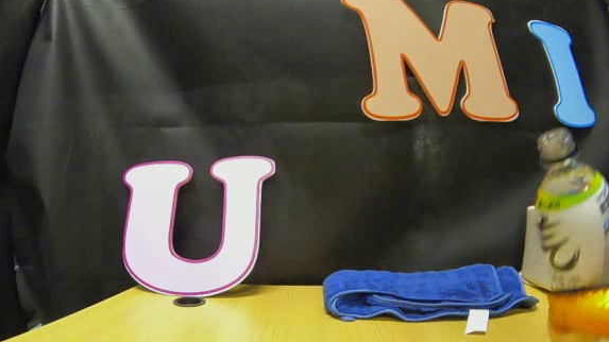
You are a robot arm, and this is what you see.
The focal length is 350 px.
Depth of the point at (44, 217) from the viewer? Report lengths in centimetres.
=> 51.9
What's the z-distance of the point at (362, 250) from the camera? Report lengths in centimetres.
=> 64.2
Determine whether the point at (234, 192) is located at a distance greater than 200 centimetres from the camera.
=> no
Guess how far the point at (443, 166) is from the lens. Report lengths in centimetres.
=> 62.3
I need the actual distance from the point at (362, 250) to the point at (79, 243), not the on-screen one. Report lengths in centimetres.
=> 56.4
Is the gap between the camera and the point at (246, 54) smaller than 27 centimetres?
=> no
